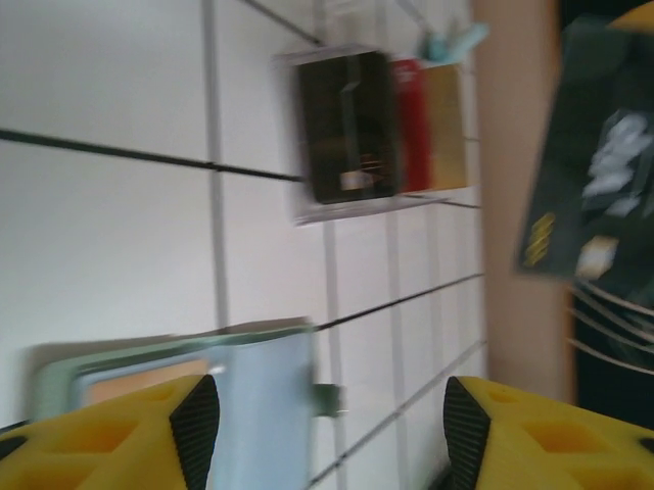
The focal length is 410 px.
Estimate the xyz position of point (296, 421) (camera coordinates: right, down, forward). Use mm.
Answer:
(-17, 105, 244)

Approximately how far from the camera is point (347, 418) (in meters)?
0.302

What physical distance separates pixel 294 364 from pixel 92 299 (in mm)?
122

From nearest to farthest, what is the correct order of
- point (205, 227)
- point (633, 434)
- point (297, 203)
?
point (633, 434) < point (205, 227) < point (297, 203)

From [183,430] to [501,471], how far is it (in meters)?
0.056

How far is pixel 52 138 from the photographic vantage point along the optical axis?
0.148 meters

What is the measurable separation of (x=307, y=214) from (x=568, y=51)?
17.1 centimetres

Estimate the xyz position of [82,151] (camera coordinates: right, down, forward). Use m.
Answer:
(-0.095, -0.037, 0.156)

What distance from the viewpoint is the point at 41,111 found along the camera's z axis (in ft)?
0.477

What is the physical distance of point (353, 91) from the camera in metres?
0.245

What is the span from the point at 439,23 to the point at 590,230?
45.3 cm

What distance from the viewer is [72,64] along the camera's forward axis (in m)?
0.154

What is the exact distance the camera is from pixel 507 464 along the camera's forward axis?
6.3cm

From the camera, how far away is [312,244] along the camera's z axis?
274 mm

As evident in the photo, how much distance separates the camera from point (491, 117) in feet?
2.084

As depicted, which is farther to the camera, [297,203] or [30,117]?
[297,203]
